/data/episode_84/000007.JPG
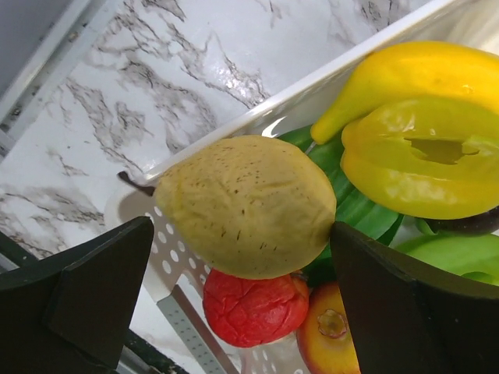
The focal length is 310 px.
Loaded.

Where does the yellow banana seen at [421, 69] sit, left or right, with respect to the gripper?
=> Right.
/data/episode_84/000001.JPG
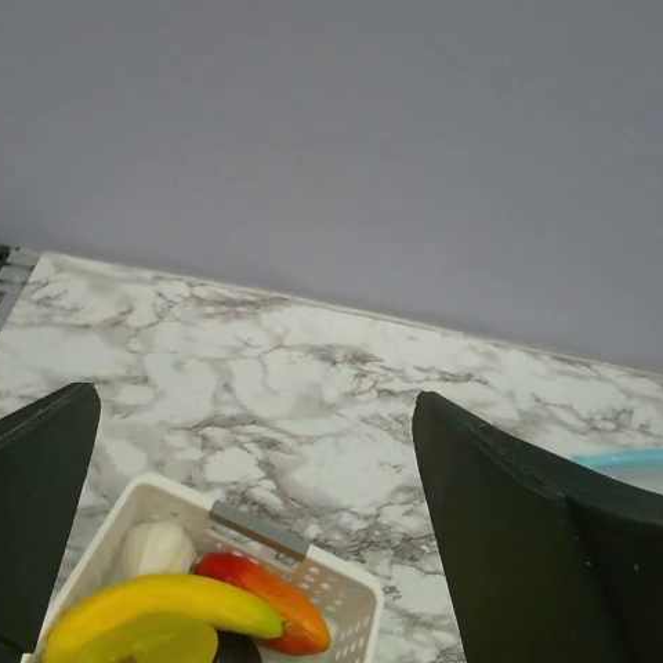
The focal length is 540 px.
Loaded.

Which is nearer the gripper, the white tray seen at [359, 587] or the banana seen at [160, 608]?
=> The banana.
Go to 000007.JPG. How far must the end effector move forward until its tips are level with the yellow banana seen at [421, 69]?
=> 5.8 cm.
